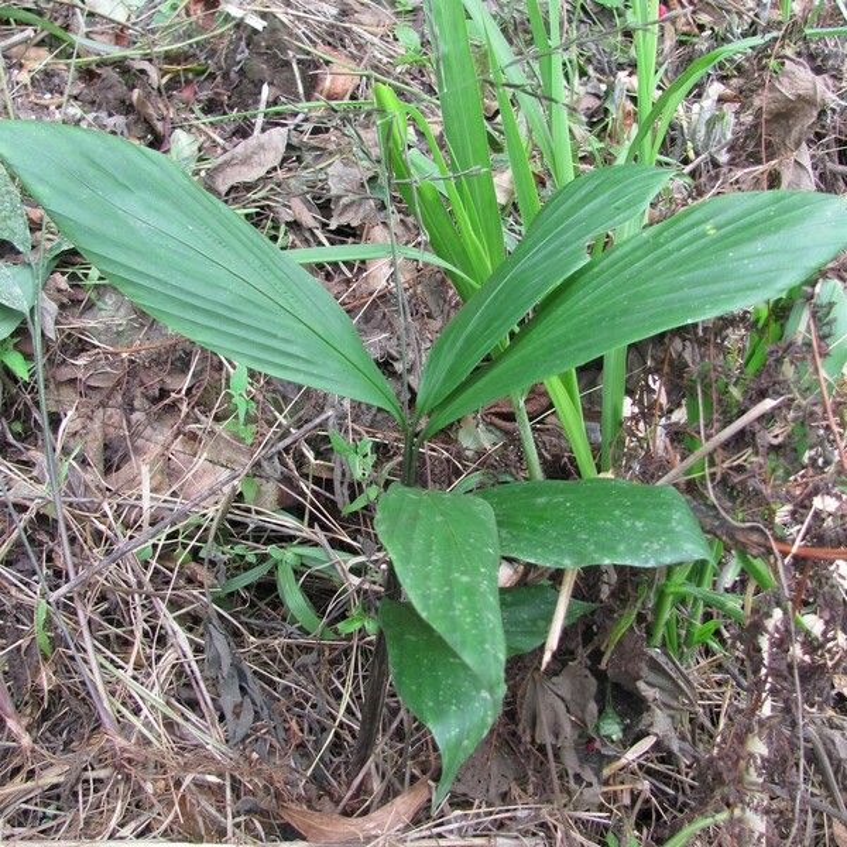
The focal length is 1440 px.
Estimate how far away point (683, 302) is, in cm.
92.6
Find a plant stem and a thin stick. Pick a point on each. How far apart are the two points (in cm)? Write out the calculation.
Plant stem: at (381, 647), depth ≈ 103.0 cm
Thin stick: at (182, 511), depth ≈ 122.2 cm
Offset across the image ≈ 19.4 cm
Depth offset = 122.2 − 103.0 = 19.2 cm
Total distance = √(offset across the image² + depth offset²) = √(19.4² + 19.2²) = 27.3 cm
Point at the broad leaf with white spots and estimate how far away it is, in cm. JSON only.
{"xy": [593, 524], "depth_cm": 91.0}
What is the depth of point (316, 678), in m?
1.19
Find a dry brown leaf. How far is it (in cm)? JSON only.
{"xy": [357, 825], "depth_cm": 107.9}
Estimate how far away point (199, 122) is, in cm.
152.3
